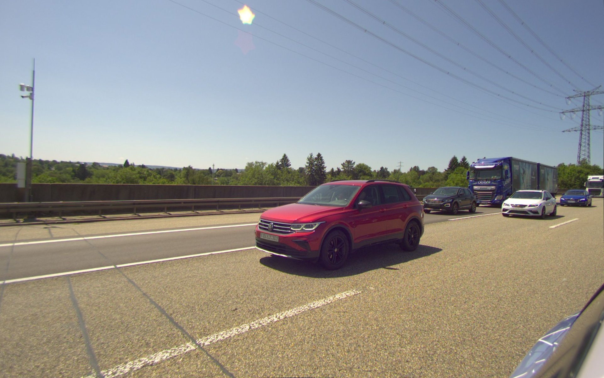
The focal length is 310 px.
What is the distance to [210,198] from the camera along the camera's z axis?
1722 cm

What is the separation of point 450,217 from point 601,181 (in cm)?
6495

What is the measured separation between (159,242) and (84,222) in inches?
245

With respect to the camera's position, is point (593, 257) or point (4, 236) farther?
point (4, 236)

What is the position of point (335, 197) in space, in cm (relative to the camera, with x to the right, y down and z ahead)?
(94, 30, 788)

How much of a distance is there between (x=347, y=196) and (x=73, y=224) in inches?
416

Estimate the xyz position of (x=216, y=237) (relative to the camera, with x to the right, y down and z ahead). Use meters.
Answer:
(-2.29, 1.42, 8.76)

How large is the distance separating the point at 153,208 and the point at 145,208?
1.02 ft

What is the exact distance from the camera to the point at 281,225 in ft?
19.0

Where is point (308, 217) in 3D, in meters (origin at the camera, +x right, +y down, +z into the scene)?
(0.19, 0.54, 5.56)

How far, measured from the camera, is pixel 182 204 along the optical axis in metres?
15.1

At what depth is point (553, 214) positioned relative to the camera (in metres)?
17.4

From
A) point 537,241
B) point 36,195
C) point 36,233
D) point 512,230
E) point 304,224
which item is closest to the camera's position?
point 304,224

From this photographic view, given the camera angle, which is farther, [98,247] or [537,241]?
[537,241]

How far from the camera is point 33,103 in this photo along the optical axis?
12.1 meters

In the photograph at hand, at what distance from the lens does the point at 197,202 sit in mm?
15577

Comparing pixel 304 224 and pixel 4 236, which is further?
pixel 4 236

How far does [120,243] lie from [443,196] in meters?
15.6

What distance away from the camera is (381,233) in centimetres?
645

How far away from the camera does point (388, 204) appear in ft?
22.3

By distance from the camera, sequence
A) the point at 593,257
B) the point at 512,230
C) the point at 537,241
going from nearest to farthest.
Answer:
1. the point at 593,257
2. the point at 537,241
3. the point at 512,230

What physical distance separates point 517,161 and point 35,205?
30519 millimetres

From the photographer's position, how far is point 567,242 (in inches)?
340
